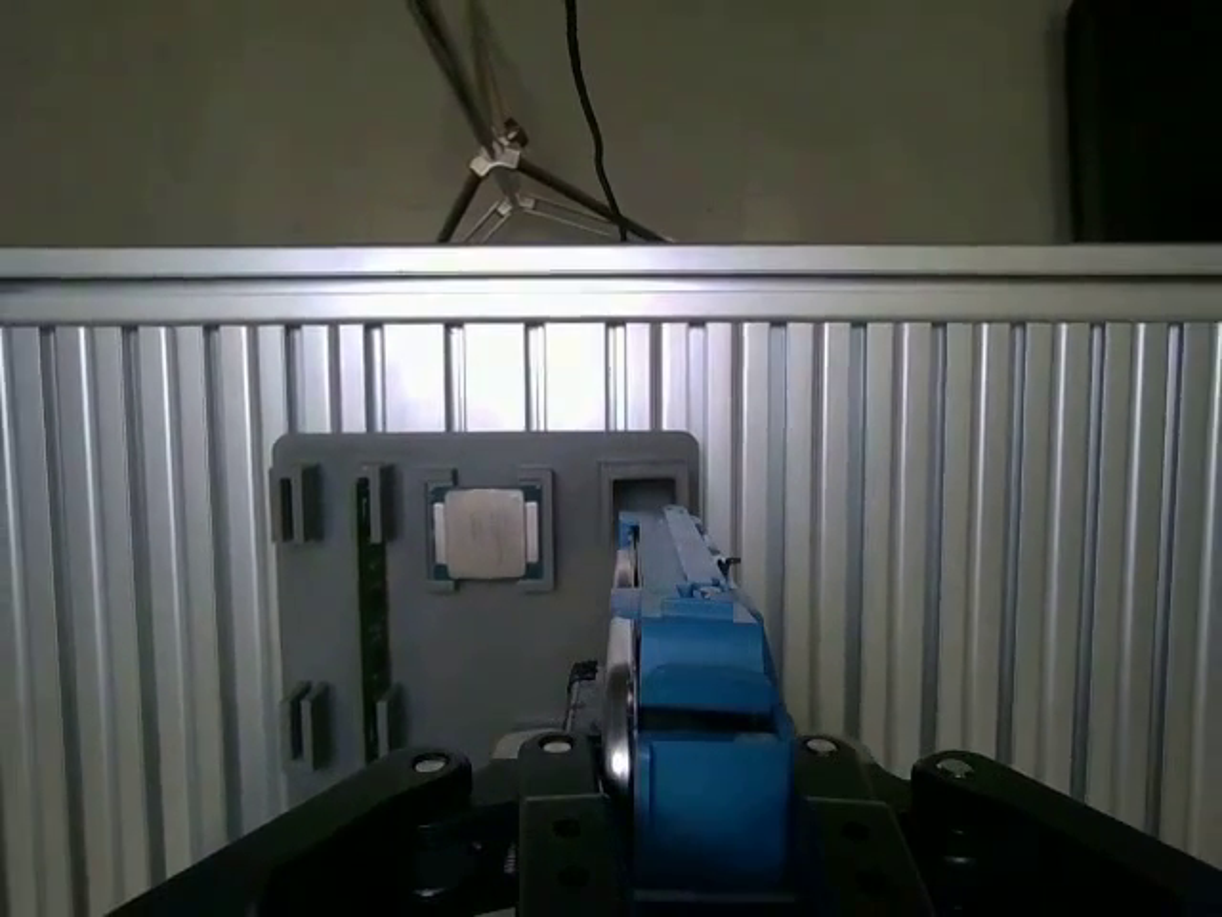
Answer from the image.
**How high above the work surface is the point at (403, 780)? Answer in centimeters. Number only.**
27.0

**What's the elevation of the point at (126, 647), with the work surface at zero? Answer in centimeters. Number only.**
0.0

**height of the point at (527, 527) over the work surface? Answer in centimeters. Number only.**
1.9

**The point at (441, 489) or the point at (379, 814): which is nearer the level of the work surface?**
point at (441, 489)

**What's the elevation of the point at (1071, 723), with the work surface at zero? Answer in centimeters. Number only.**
0.0

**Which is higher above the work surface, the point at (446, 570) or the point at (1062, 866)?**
point at (1062, 866)

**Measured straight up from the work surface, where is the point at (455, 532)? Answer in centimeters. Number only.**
1.9

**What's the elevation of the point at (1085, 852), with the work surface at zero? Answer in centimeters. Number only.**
28.3

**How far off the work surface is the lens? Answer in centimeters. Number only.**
37.3

